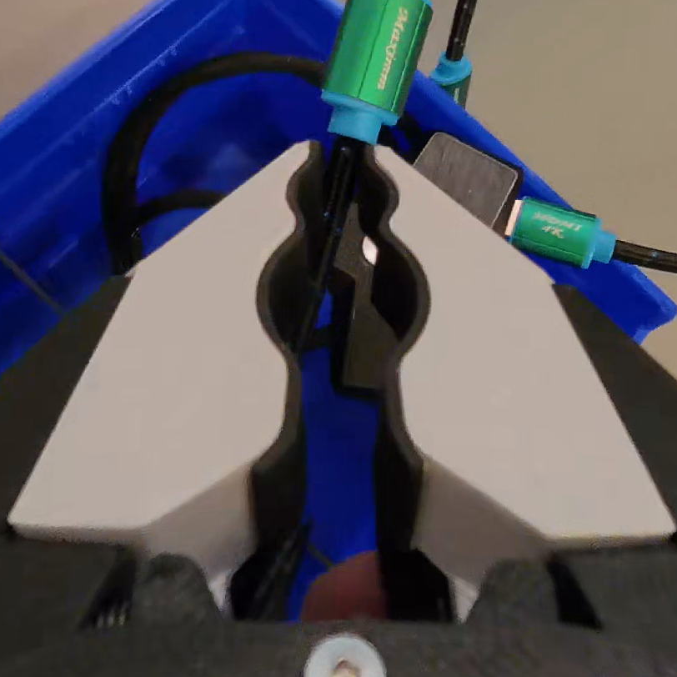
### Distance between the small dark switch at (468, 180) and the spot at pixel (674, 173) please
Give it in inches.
9.2 in

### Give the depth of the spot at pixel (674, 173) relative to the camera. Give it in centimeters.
36.4 cm

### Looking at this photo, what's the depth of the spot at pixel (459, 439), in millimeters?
76 mm

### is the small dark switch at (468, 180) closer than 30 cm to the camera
yes

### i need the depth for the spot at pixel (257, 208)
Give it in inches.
4.3 in

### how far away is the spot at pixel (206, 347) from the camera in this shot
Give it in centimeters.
8.5 cm

